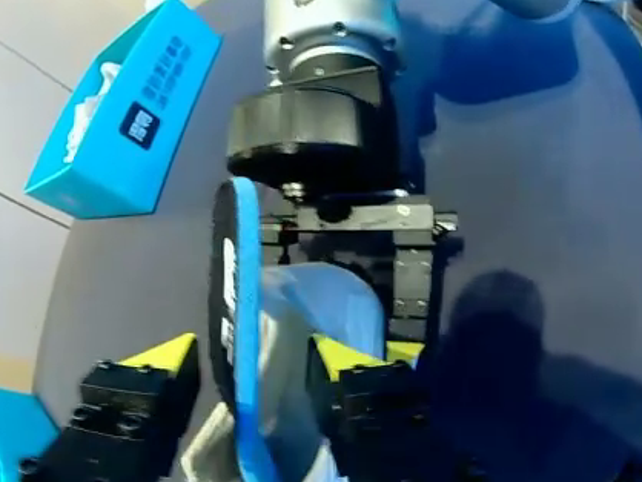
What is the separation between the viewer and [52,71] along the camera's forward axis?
1.218 meters

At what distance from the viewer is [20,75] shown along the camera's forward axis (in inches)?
40.54

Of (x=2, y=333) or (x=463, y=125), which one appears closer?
(x=463, y=125)

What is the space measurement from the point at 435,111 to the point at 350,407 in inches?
10.48

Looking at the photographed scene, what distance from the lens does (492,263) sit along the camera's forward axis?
0.209m

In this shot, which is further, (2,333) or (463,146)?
(2,333)

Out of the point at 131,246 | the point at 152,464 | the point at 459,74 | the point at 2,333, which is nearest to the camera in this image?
the point at 152,464

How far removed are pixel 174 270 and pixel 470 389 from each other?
32.1 centimetres

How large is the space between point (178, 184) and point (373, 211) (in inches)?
12.69

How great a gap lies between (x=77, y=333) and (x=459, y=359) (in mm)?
526

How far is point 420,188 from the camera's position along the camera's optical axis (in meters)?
0.253

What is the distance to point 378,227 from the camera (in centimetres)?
16.6

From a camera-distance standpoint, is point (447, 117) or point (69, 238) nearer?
point (447, 117)

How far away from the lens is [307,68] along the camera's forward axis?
0.552 ft

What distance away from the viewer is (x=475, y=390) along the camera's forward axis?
7.28 inches

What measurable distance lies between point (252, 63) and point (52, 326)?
0.603 meters

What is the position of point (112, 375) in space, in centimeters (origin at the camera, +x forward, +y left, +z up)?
(7.4, 5.7, -4.1)

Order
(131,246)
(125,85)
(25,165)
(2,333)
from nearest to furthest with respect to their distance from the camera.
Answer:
(125,85) < (131,246) < (2,333) < (25,165)

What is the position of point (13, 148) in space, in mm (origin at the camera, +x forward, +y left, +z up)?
(1061, 1573, 461)

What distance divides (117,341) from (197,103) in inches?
14.99

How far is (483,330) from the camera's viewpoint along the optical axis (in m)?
0.197

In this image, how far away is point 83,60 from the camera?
1.390 meters

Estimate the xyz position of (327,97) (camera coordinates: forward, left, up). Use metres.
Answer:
(0.118, -0.004, 0.055)
